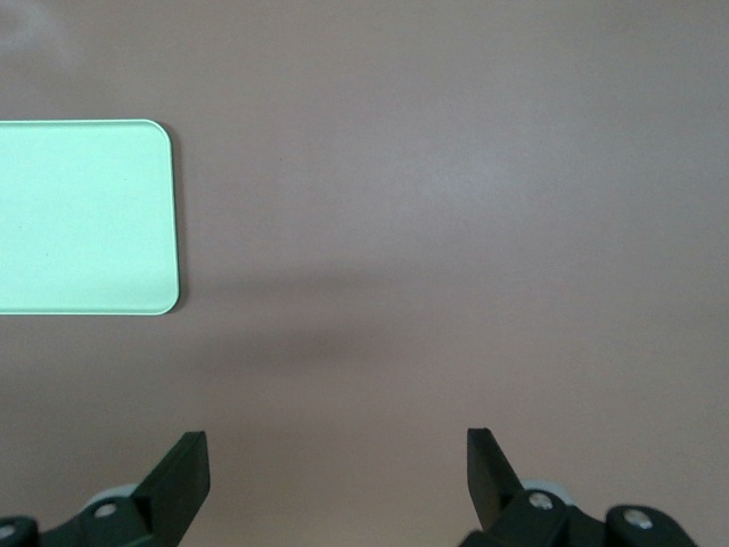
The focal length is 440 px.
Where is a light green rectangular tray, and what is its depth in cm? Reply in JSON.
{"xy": [89, 245], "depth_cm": 61.1}
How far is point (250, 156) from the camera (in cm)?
59.1
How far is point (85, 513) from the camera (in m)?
0.102
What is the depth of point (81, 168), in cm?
60.0
